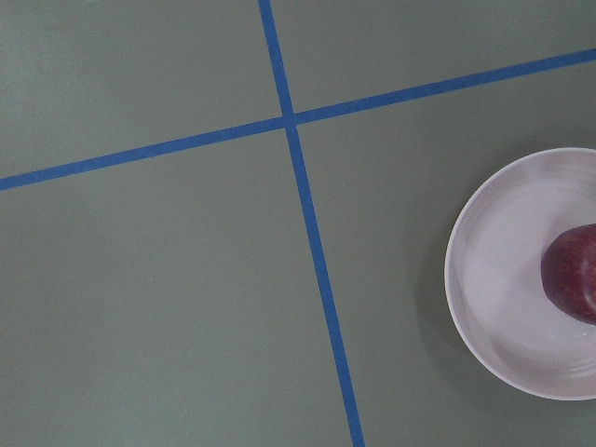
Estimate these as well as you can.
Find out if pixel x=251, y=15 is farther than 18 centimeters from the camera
Yes

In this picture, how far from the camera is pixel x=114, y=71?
37.8 centimeters

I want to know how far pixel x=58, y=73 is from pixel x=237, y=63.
15.9 centimeters

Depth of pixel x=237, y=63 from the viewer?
37.4 centimeters

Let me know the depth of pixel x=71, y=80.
37.9 centimeters

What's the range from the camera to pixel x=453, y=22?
36.9 centimeters

